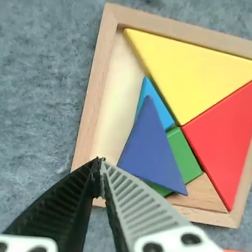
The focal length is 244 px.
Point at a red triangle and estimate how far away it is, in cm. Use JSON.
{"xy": [225, 140], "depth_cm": 15.9}
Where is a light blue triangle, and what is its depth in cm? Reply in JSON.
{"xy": [156, 102], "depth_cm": 15.2}
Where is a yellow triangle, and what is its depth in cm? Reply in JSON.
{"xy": [193, 75], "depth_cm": 15.2}
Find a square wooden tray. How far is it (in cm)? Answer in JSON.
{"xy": [95, 92], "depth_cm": 14.8}
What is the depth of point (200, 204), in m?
0.163
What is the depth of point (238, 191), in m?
0.165
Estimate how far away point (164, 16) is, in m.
0.154
